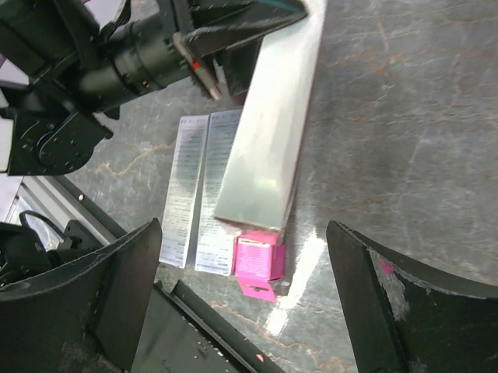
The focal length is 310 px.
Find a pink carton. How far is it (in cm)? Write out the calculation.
Location: (260, 252)
Opposite edges: (234, 266), (284, 266)
Size in the image = 284 - 234 = 50 px
Real size: about 4.8 cm
Depth = focal length * real size / size in the image = 310 * 4.8 / 50 = 29.8 cm
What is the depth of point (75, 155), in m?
0.27
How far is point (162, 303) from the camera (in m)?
0.37
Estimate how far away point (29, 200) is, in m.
0.58
